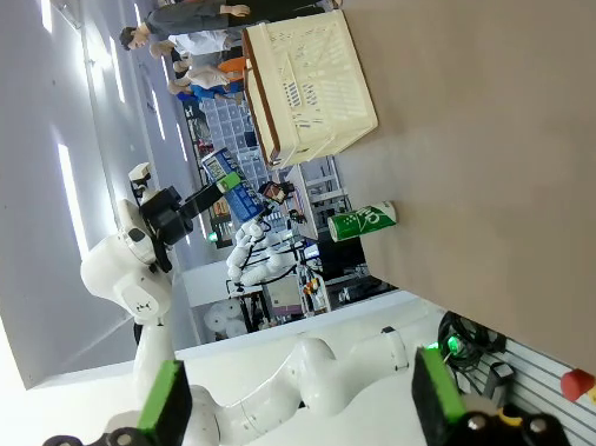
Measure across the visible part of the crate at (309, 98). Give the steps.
True size: about 22.2 cm
Edges: (248, 102), (362, 72)
Size in the image = sqrt((362 - 248)^2 + (102 - 72)^2) = 118 px
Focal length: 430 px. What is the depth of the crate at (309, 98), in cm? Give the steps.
Depth = focal length * true size / size in the image = 430 * 22.2 / 118 = 80.9 cm
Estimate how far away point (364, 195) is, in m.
0.984
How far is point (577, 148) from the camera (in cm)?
27.7
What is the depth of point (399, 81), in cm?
60.4
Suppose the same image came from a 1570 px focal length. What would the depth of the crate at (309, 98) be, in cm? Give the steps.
Depth = focal length * true size / size in the image = 1570 * 22.2 / 118 = 295.4 cm
